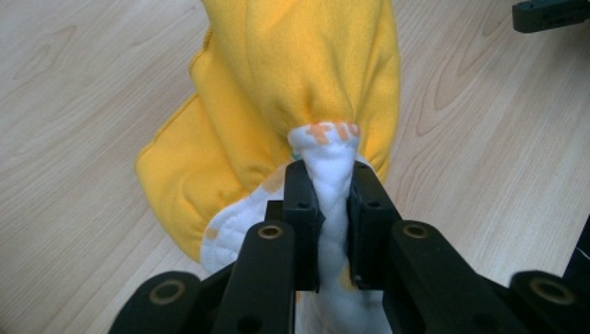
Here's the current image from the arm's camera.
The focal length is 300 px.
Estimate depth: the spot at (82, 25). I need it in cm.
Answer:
24.3 cm
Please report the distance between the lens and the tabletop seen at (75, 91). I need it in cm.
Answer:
22.8 cm
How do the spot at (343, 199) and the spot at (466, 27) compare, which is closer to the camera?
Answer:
the spot at (343, 199)
